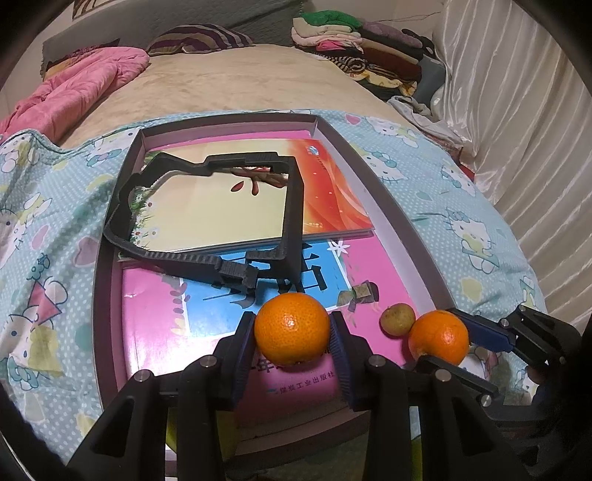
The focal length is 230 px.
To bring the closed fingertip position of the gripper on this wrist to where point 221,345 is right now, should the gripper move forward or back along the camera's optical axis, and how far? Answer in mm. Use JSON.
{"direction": "back", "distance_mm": 41}

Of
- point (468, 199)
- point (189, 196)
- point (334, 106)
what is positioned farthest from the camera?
point (334, 106)

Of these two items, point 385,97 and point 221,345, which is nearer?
point 221,345

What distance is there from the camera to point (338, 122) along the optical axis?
310mm

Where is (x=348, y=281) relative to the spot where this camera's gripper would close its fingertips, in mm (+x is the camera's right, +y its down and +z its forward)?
(40, -19, 32)

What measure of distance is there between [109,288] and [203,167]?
12.5 centimetres

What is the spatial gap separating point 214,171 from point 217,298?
11.7cm

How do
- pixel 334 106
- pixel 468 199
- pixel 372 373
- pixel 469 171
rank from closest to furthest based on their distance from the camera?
1. pixel 372 373
2. pixel 468 199
3. pixel 334 106
4. pixel 469 171

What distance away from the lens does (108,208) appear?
0.401ft

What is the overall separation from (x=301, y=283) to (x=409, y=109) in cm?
145.0

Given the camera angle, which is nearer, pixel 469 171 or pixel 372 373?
pixel 372 373

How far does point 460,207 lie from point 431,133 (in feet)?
3.481

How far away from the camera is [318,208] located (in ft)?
0.603

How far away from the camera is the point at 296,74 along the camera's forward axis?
0.506 metres

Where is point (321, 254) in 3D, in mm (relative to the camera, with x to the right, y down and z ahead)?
(21, -3, 170)

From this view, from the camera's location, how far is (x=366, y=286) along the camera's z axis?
163 millimetres

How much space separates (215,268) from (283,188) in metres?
0.101

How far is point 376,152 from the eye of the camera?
284 millimetres

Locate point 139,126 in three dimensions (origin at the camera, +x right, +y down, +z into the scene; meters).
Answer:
(-0.221, -0.190, 0.227)

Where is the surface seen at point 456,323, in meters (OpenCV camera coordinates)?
(0.095, 0.038, 0.104)

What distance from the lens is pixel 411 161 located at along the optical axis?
0.972 ft

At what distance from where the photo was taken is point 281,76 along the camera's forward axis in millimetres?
466

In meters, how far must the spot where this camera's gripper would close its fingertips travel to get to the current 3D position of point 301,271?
0.031

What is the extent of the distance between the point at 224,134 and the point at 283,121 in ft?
0.248

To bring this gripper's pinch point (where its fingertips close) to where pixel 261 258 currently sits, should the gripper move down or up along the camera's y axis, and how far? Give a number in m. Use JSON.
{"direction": "up", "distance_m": 0.035}

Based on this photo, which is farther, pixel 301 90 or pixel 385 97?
pixel 385 97

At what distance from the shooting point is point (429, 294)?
154 mm
